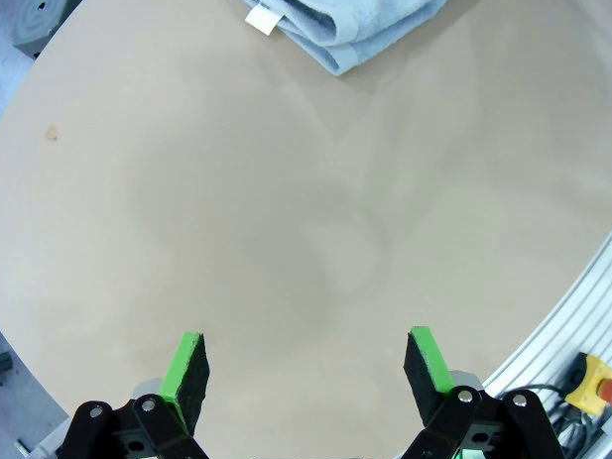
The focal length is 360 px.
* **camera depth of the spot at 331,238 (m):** 0.300
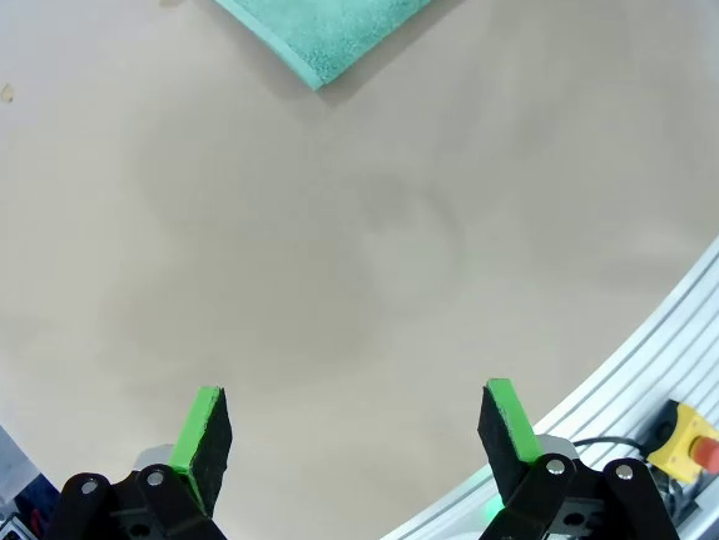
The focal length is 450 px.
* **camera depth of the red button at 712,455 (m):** 0.361
